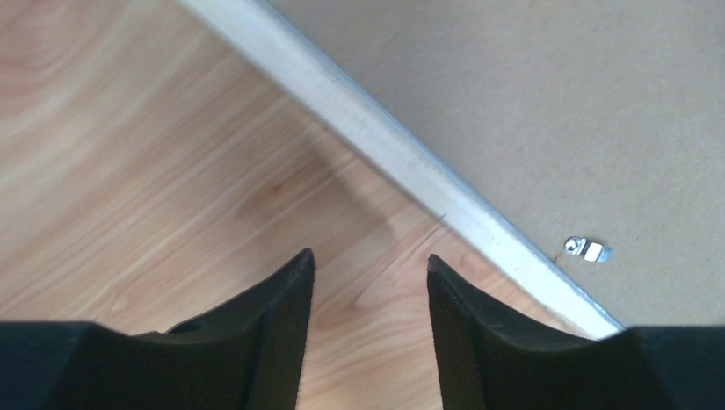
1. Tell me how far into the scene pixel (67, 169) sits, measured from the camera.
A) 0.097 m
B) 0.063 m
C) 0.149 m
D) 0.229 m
C
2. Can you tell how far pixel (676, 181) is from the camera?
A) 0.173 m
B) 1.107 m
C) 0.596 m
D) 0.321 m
A
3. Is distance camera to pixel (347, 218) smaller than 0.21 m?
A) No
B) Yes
B
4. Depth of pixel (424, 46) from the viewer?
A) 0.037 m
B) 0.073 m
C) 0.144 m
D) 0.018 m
C
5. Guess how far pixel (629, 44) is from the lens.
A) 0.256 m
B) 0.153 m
B
